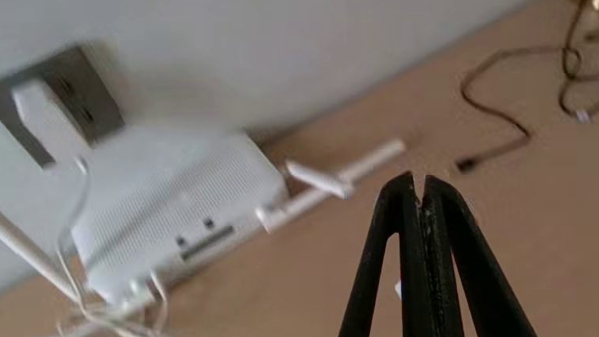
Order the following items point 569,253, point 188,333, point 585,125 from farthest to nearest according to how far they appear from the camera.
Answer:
point 585,125 → point 188,333 → point 569,253

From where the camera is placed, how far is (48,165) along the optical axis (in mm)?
520

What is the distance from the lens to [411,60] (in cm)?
65.9

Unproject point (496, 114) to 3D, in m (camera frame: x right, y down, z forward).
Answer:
(0.217, -0.060, 0.556)

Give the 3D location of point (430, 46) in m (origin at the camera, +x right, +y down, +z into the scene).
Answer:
(0.168, -0.155, 0.660)

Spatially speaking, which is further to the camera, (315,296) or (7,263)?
(7,263)

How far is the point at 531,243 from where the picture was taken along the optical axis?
429 mm

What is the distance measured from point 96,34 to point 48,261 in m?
0.20

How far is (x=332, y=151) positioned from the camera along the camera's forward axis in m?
0.58

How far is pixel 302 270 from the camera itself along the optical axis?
476mm

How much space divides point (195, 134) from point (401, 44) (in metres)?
0.27

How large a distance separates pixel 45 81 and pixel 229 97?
0.17 m

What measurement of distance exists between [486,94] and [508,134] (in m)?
0.07

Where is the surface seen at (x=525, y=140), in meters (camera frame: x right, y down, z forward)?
(0.236, -0.030, 0.519)

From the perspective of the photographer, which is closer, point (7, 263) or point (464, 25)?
point (7, 263)

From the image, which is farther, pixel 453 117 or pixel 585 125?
pixel 453 117

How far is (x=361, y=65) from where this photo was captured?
62.7 centimetres

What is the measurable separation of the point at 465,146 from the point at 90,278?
0.39 meters

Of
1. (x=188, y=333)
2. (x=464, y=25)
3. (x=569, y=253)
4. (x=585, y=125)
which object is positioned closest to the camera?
(x=569, y=253)

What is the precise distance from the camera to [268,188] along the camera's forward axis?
0.52m

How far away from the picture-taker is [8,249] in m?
0.55

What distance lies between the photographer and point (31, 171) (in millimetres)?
518

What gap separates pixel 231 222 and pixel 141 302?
0.349 ft
